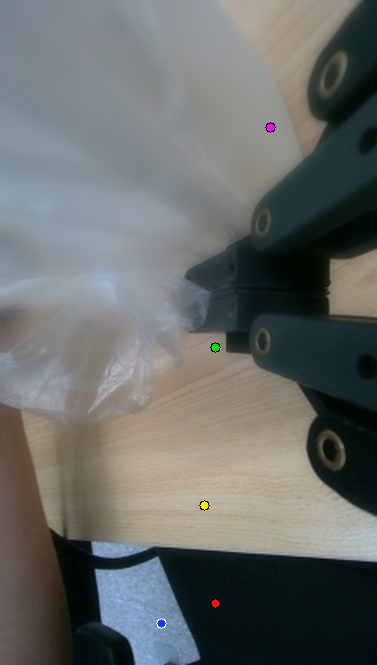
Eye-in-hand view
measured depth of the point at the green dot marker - 7 inches
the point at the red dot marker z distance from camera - 11 inches
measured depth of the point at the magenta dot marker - 5 inches
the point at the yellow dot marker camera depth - 7 inches
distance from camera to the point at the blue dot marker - 45 inches
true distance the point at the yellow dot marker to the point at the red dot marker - 6 inches
